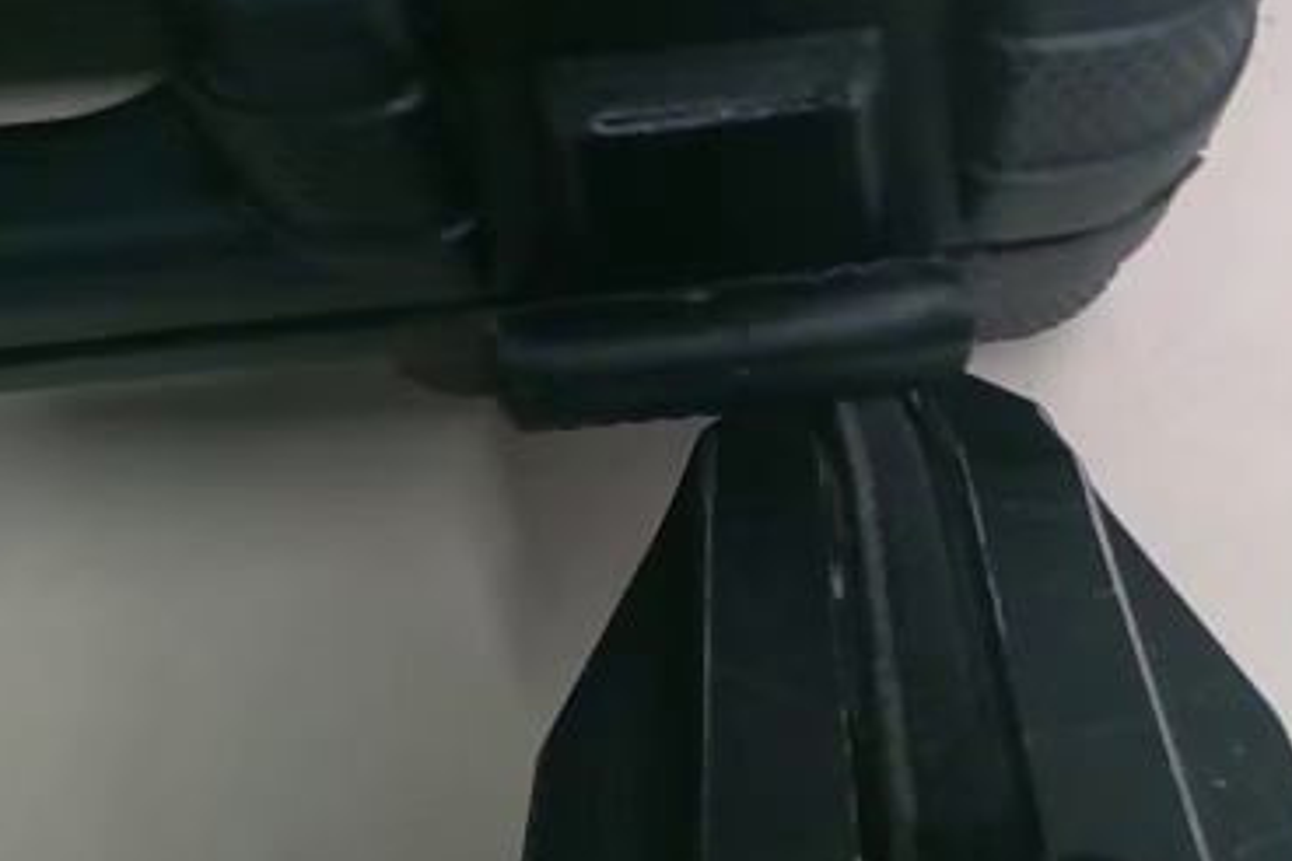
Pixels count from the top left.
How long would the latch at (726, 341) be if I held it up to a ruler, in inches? 1.1 in
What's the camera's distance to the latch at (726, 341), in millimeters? 79 mm
